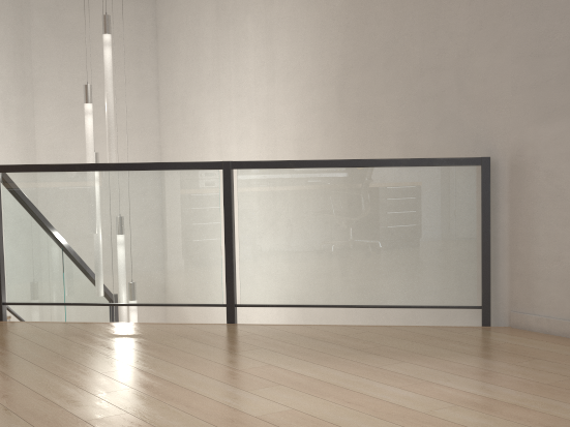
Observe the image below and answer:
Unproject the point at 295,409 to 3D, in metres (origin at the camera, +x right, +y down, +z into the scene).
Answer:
(0.04, 0.79, 3.65)

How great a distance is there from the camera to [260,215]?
5627 mm

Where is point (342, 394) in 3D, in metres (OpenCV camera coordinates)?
(0.25, 0.77, 3.87)

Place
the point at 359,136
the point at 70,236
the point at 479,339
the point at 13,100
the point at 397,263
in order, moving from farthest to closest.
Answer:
the point at 13,100, the point at 359,136, the point at 70,236, the point at 397,263, the point at 479,339

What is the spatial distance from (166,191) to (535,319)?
236 cm

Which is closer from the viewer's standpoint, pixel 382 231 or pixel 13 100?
pixel 382 231

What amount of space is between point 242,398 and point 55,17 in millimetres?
5724

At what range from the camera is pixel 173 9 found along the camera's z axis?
8811 mm

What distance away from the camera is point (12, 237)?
5.98m

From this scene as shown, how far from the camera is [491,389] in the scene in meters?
3.88

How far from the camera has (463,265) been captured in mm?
5380

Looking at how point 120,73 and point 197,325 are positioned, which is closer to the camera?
point 197,325

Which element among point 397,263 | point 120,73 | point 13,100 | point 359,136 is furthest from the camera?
point 120,73

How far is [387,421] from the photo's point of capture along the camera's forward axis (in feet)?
11.3

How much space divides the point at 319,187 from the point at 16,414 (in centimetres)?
242

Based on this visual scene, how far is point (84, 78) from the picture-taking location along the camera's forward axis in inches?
345

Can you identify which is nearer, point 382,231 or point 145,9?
point 382,231

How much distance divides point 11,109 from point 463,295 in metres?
4.59

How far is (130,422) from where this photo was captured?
355 cm

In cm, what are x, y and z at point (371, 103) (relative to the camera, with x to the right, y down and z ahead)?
(60, -76, 634)

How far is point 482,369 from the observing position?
13.9ft

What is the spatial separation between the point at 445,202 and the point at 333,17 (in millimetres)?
1954

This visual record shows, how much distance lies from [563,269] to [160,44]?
17.4 feet
